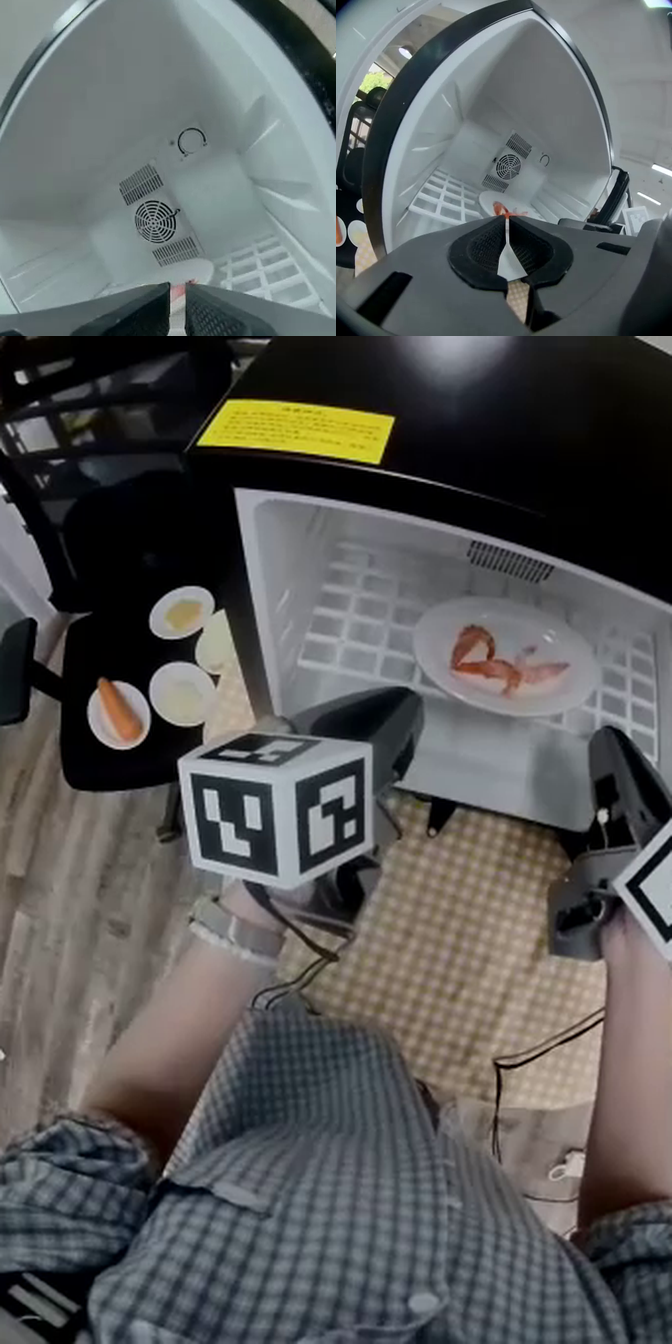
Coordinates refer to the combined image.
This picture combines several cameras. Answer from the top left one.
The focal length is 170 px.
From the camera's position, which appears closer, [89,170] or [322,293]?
[322,293]

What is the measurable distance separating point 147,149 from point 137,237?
168mm

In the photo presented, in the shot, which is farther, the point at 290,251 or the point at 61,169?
the point at 61,169

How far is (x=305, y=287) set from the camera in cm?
8.0

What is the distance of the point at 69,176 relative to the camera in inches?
10.13

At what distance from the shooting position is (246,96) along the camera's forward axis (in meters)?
0.084

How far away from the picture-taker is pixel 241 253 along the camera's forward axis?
18.5 centimetres

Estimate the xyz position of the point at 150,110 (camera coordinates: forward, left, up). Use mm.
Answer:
(216, 22, 75)

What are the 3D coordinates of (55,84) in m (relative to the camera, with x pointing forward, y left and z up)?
(0.119, 0.088, 0.070)

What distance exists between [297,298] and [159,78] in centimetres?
22.6

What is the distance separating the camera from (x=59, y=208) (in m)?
0.315

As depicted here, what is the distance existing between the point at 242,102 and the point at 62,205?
37.7 centimetres

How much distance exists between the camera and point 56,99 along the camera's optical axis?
0.432ft

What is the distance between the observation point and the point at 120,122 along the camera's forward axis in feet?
0.684

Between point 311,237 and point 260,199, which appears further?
point 260,199

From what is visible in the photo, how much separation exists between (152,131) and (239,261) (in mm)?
232

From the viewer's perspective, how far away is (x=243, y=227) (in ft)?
0.780
